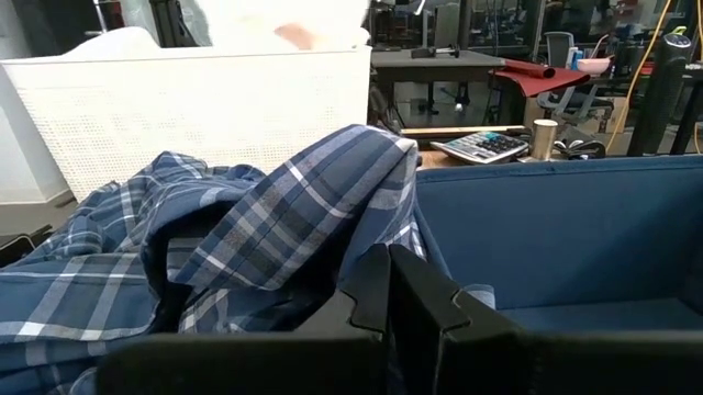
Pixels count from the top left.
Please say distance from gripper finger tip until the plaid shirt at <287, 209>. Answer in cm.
That's about 3.4 centimeters.
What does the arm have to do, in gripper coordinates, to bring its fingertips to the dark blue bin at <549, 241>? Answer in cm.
Move 15.5 centimeters to the right, 8.3 centimeters down and 17.2 centimeters forward.
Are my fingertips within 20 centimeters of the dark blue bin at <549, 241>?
no
